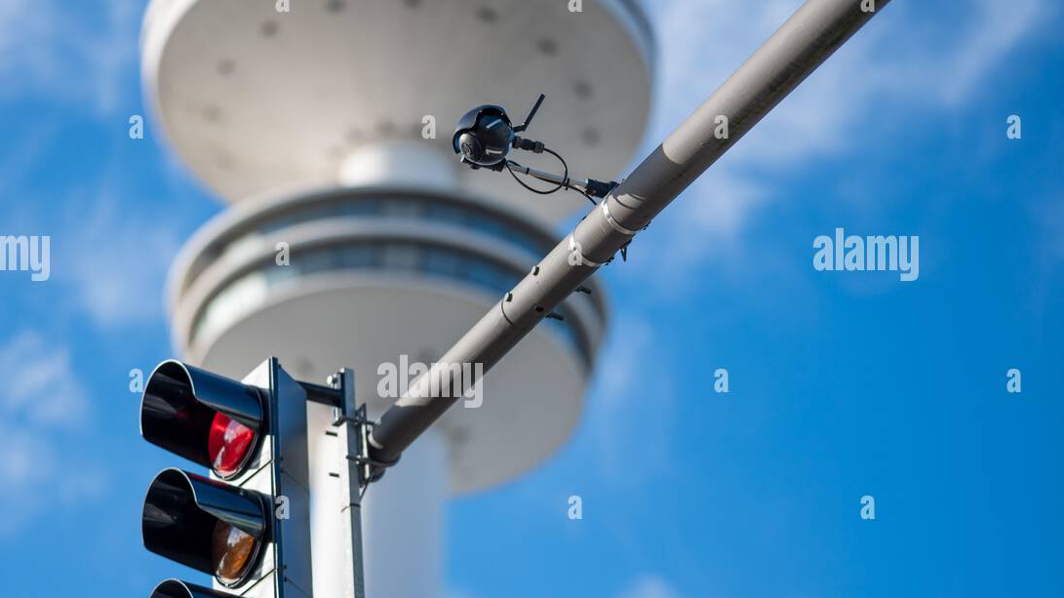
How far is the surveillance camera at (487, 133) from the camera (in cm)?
811.7
